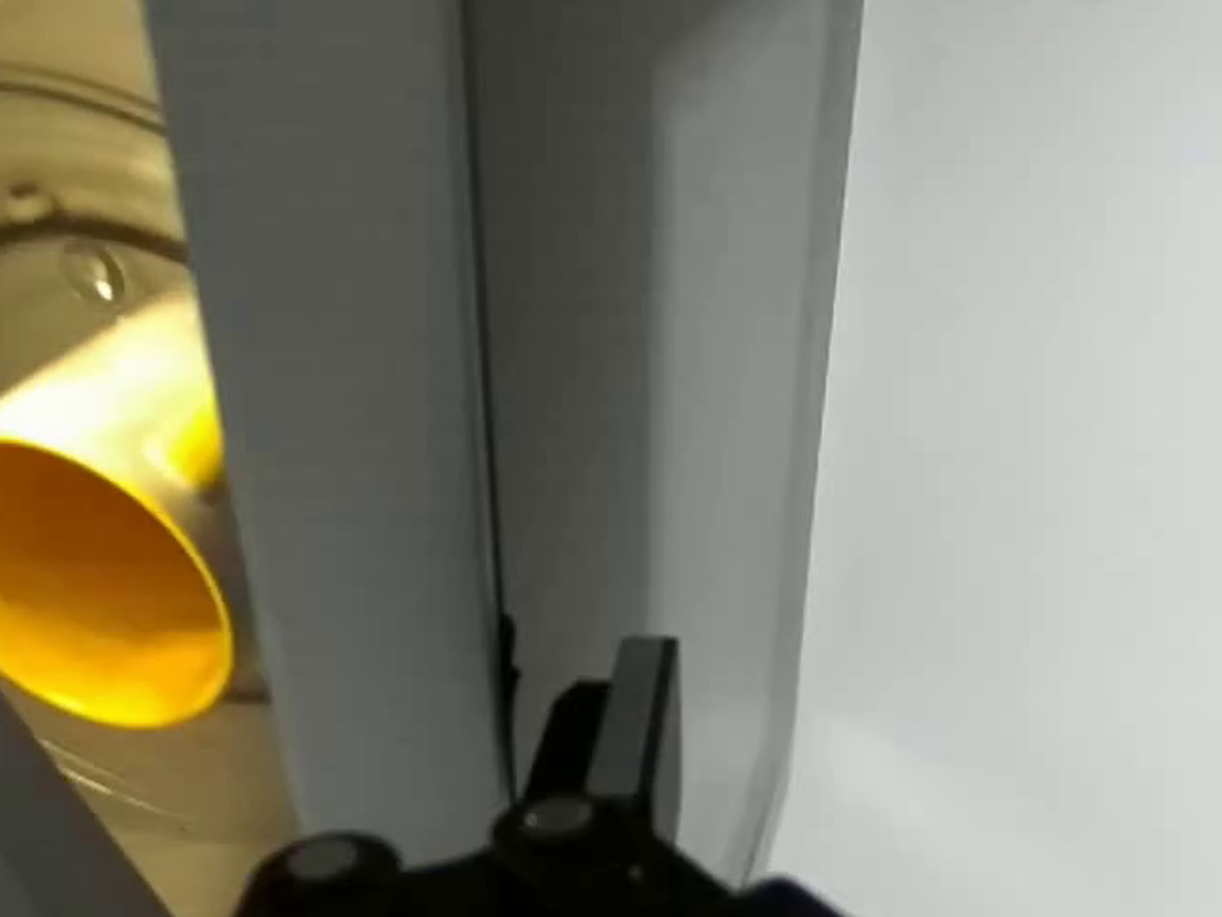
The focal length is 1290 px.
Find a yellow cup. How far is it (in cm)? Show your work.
Location: (70, 519)
Edges: (42, 367), (95, 721)
Apparent size = sqrt((95 - 42)^2 + (721 - 367)^2) = 358 px
True size ≈ 8.7 cm
Distance = focal length * true size / apparent size = 1290 * 8.7 / 358 = 31.3 cm
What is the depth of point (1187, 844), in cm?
46.3
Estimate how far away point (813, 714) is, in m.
0.47
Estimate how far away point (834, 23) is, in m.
0.31
